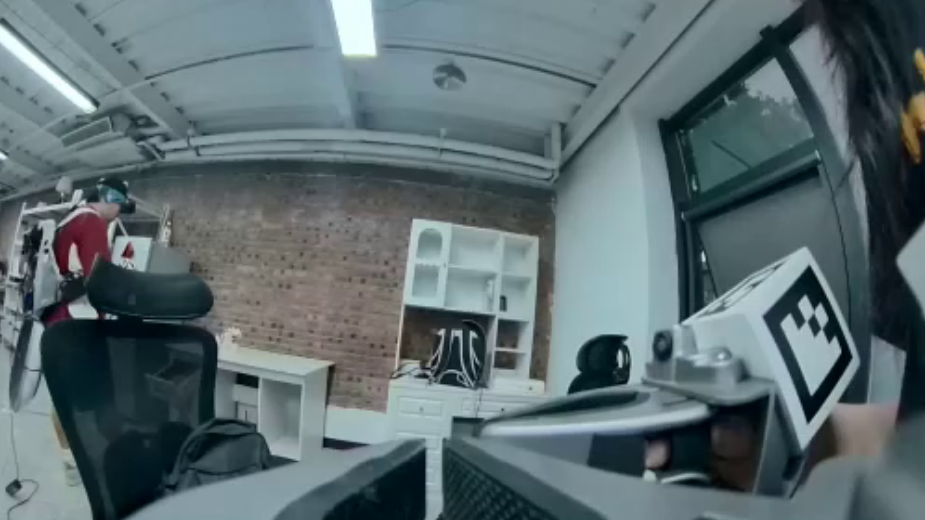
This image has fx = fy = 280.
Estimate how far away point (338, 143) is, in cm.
205.0
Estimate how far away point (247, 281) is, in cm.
219.6
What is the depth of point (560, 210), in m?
2.326
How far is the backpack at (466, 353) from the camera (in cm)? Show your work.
Physical size ≈ 29.7 cm
Opposite edges: (436, 349), (484, 356)
Size in pixels = √((484 − 436)² + (356 − 349)²) = 49 px
Depth = focal length × physical size ÷ size in pixels = 280 × 29.7 ÷ 49 = 169.7 cm
